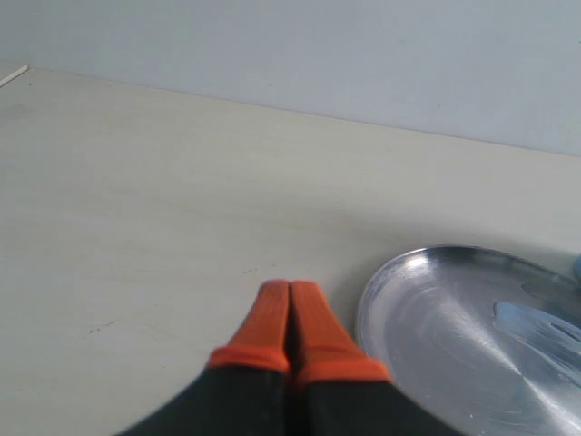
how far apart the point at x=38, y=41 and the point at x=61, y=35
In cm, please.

3.4

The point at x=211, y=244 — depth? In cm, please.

39.8

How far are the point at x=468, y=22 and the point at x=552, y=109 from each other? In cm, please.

18.8

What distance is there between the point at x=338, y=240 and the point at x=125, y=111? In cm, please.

33.5

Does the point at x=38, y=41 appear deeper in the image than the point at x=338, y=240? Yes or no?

yes

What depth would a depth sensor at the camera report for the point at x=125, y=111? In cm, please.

58.1

